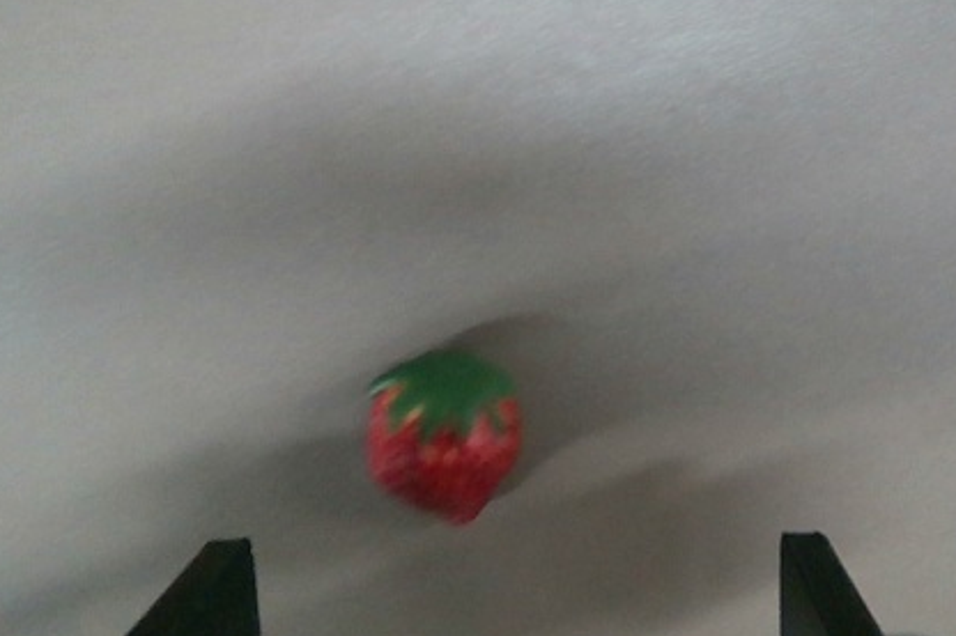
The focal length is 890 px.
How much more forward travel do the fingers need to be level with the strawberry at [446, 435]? 1.2 cm.
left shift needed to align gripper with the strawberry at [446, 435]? Yes.
